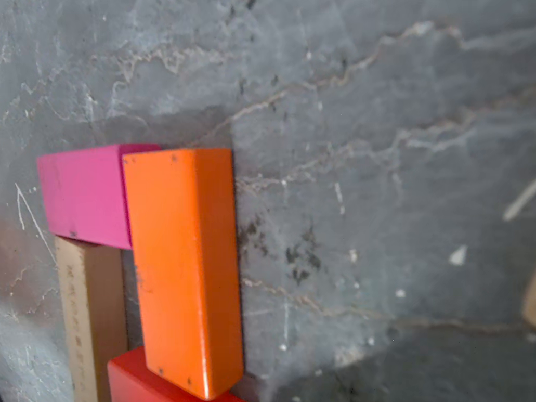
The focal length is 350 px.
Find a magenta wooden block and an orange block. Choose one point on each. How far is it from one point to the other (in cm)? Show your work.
Magenta wooden block: at (82, 182), depth ≈ 11.4 cm
Orange block: at (179, 184), depth ≈ 8.4 cm
Offset across the image ≈ 4.0 cm
Depth offset = 11.4 - 8.4 = 3.0 cm
Total distance = √(offset across the image² + depth offset²) = √(4.0² + 3.0²) = 5.0 cm
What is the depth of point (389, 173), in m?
0.068
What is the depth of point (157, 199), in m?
0.090
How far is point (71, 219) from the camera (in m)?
0.123
